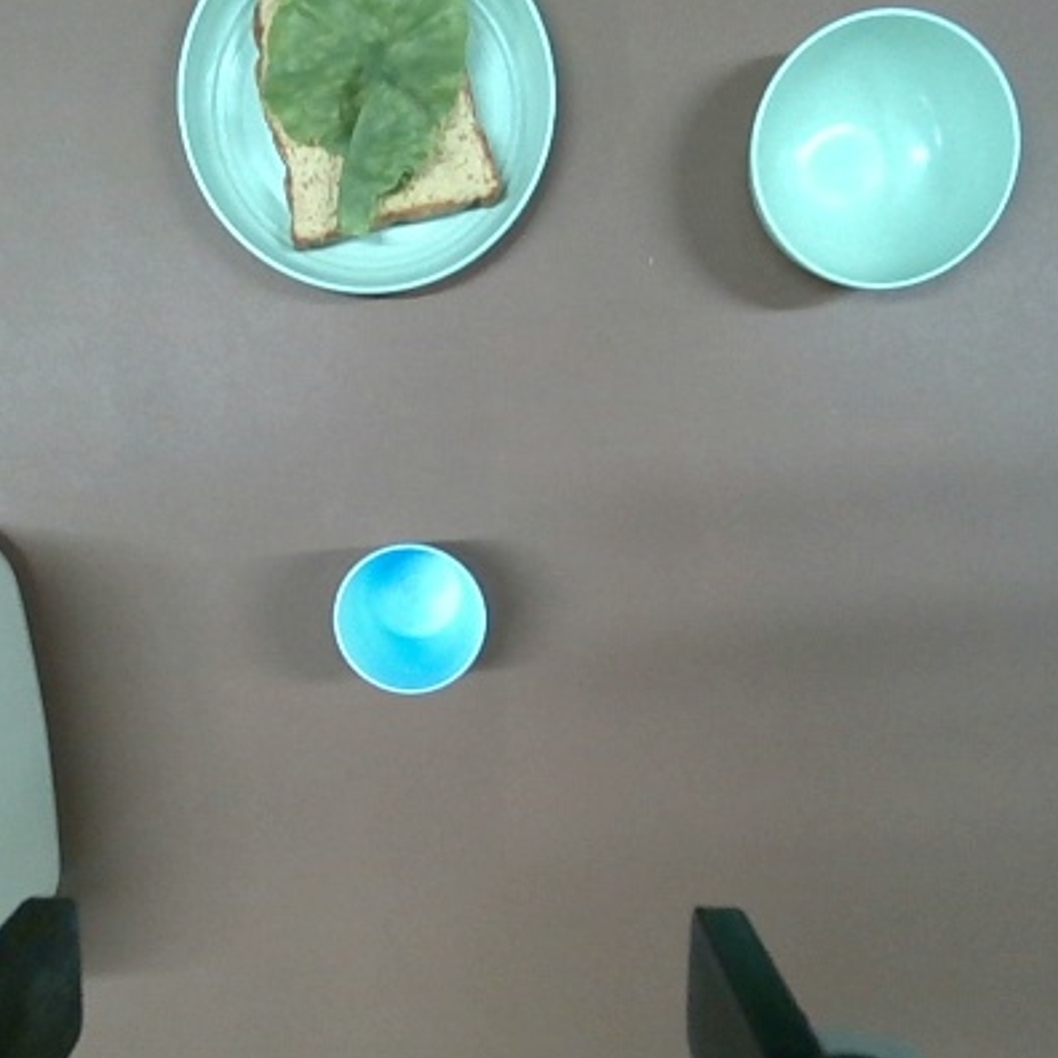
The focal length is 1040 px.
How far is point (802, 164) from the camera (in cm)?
55.9
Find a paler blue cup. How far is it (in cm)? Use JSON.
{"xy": [410, 607], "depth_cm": 60.1}
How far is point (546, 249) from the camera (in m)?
0.578
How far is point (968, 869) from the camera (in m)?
0.635
